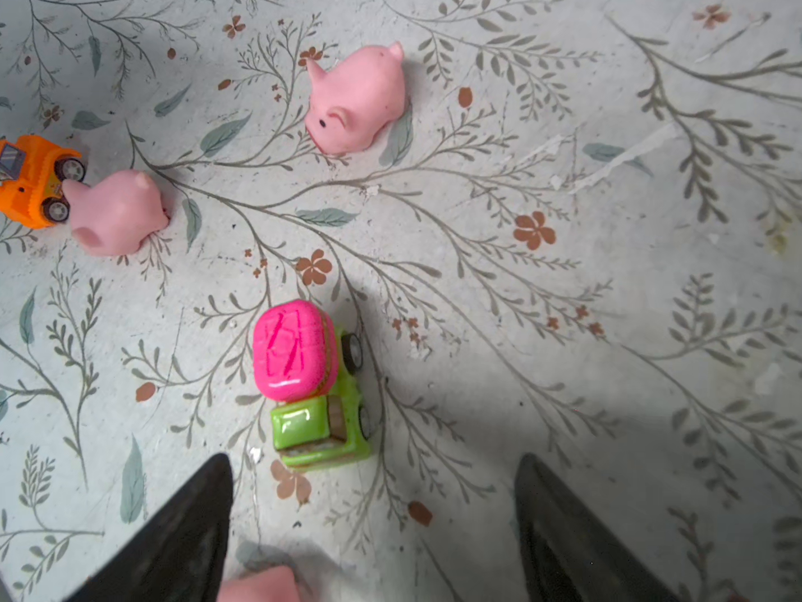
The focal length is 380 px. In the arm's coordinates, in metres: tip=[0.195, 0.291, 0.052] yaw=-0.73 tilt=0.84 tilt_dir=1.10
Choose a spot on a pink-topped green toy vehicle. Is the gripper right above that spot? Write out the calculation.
Pink-topped green toy vehicle: at (310, 357)
Going straight down, the gripper lands at: (403, 451)
Offset right in the image ≈ -0.021 m
Offset up in the image ≈ 0.028 m
Image right, in the arm's axes = (cos(yaw), sin(yaw)) = (cos(-0.73), sin(-0.73)) = (0.745, -0.667)
Image up, in the arm's axes = (-sin(yaw), cos(yaw)) = (0.667, 0.745)
Move = offset right * image right + offset up * image up = -0.021 * (0.745, -0.667) + 0.028 * (0.667, 0.745) = (0.003, 0.035) m
Target = tip + move = (0.195, 0.291) + (0.003, 0.035) = (0.198, 0.326) m
Length of the move = sqrt(0.003^2 + 0.035^2) = 0.035 m
Lined up (within 0.02 m)? 0.035 >= 0.02, so no
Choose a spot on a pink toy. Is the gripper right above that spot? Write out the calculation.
Pink toy: at (358, 92)
Going straight down, the gripper lands at: (403, 451)
Offset right in the image ≈ -0.007 m
Offset up in the image ≈ 0.122 m
Image right, in the arm's axes = (cos(yaw), sin(yaw)) = (cos(-0.73), sin(-0.73)) = (0.745, -0.667)
Image up, in the arm's axes = (-sin(yaw), cos(yaw)) = (0.667, 0.745)
Move = offset right * image right + offset up * image up = -0.007 * (0.745, -0.667) + 0.122 * (0.667, 0.745) = (0.076, 0.096) m
Target = tip + move = (0.195, 0.291) + (0.076, 0.096) = (0.271, 0.387) m
Length of the move = sqrt(0.076^2 + 0.096^2) = 0.122 m
Lined up (within 0.02 m)? 0.122 >= 0.02, so no
